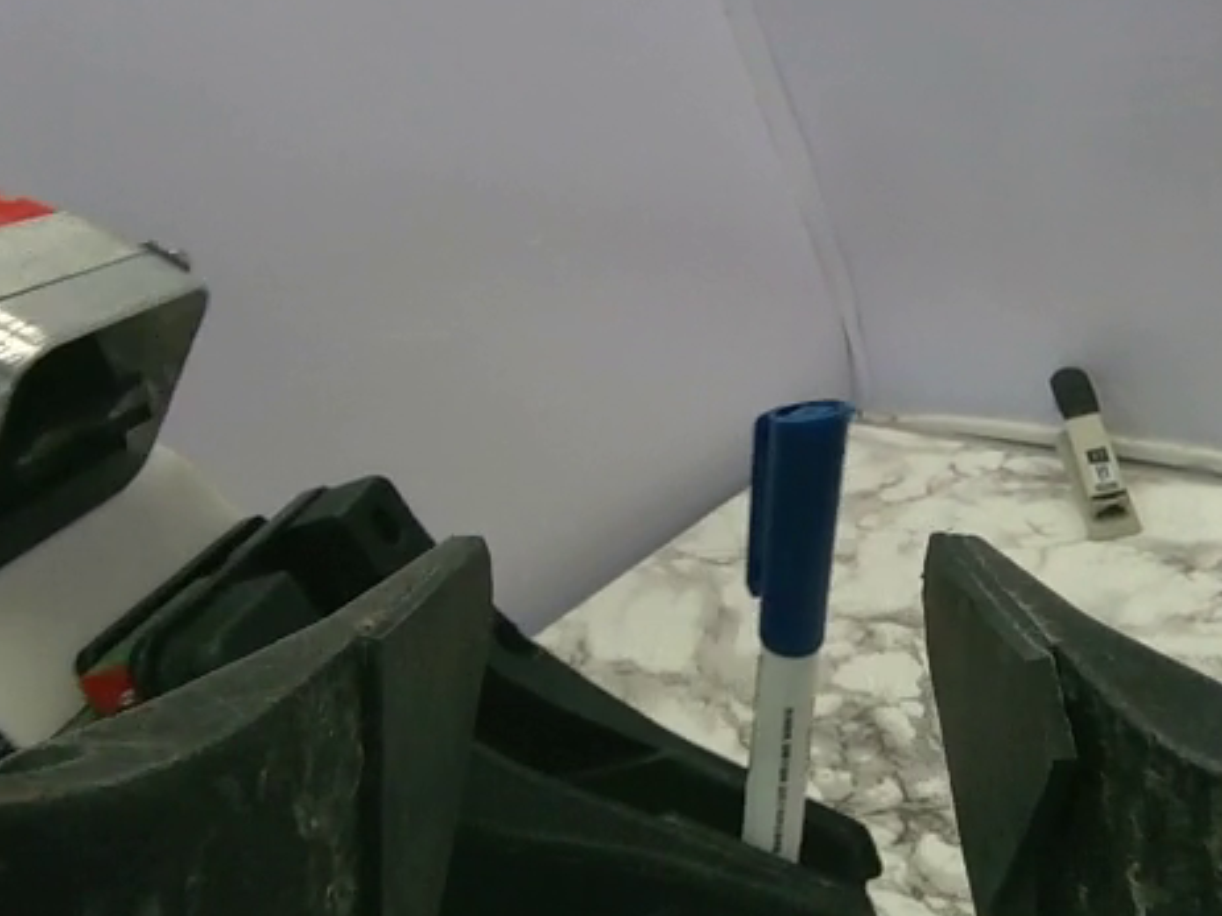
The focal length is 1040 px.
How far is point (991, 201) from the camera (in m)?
0.758
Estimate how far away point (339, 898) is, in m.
0.091
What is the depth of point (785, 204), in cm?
89.6
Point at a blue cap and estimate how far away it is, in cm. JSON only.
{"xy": [798, 436], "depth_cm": 15.1}
